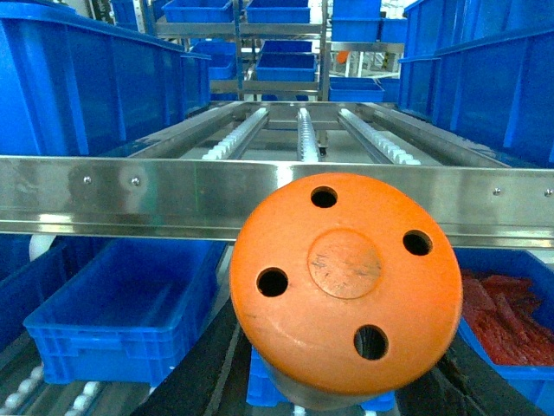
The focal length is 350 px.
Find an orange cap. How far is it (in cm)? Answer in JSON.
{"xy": [346, 278], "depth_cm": 6.4}
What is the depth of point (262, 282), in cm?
6.8
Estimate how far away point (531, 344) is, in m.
0.785
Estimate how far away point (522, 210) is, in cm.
39.7
